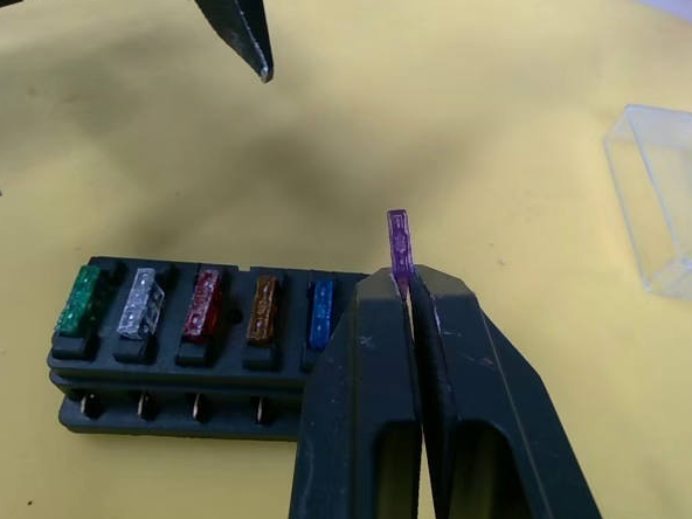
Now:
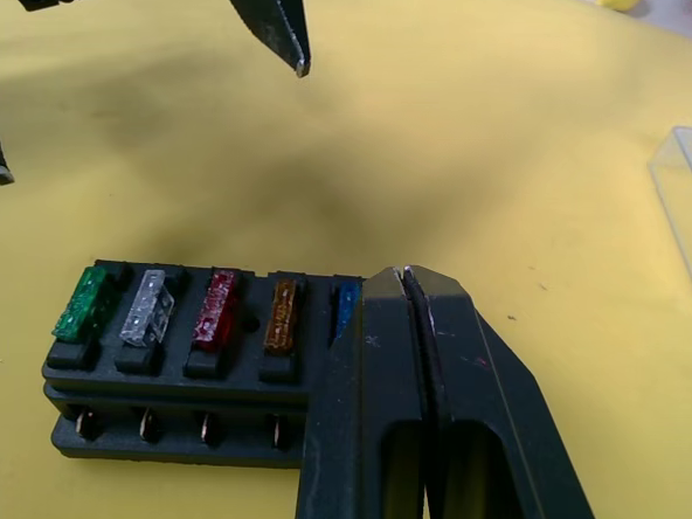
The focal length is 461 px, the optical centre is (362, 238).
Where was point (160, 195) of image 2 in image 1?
[139, 183]
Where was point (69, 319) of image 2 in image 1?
[69, 315]
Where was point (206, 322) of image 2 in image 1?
[194, 317]
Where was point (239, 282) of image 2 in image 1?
[223, 277]
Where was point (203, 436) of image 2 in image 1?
[195, 414]
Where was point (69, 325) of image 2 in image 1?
[70, 321]
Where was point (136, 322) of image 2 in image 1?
[131, 317]
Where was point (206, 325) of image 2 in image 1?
[194, 320]
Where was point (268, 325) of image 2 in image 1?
[250, 319]
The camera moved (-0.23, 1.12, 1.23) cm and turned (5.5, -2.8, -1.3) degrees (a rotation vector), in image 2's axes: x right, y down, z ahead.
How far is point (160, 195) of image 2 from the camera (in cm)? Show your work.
Same point in image 1: (139, 183)
Lens distortion: small
Without the rotation = (139, 183) rotated by (-5.5, 2.8, 1.3) degrees = (168, 224)
Parallax in y = 224 − 195 = 29 px
Pixels from centre = 224 − 238 = -14 px
Depth = (focal length × move down − pixels from centre × move ahead) / parallax = (461 × 1.12 − (-14) × 1.23) / 29 = (516.32 − (-17.22)) / 29 = 533.54 / 29 = 18.4 cm
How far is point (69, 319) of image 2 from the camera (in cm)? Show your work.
Same point in image 1: (69, 315)
Lens distortion: small
Without the rotation = (69, 315) rotated by (-5.5, 2.8, 1.3) degrees = (92, 352)
Parallax in y = 352 − 319 = 33 px
Pixels from centre = 352 − 238 = 114 px
Depth = (focal length × move down − pixels from centre × move ahead) / parallax = (461 × 1.12 − 114 × 1.23) / 33 = (516.32 − 140.22) / 33 = 376.1 / 33 = 11.4 cm
